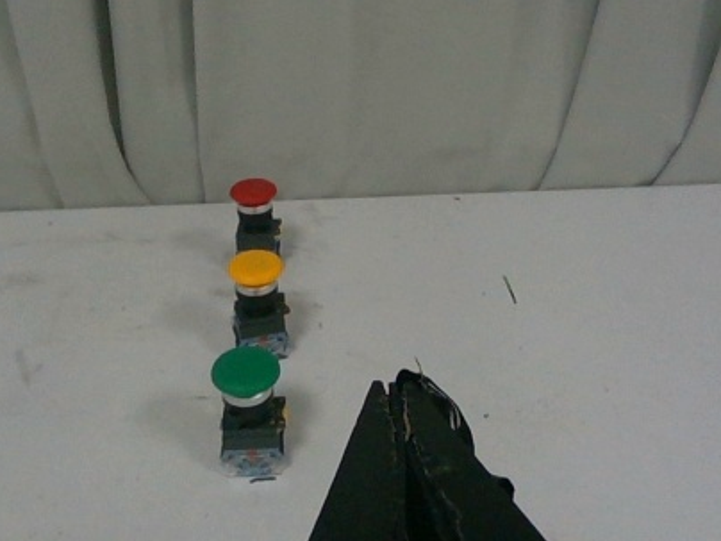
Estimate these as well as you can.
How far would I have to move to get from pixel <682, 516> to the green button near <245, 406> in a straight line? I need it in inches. 10 inches.
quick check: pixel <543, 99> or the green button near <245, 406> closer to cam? The green button near <245, 406>.
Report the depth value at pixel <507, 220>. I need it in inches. 27 inches.
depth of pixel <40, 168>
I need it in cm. 65 centimeters.
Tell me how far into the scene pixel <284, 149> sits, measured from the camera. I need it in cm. 66 centimeters.
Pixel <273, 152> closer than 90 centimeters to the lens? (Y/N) Y.
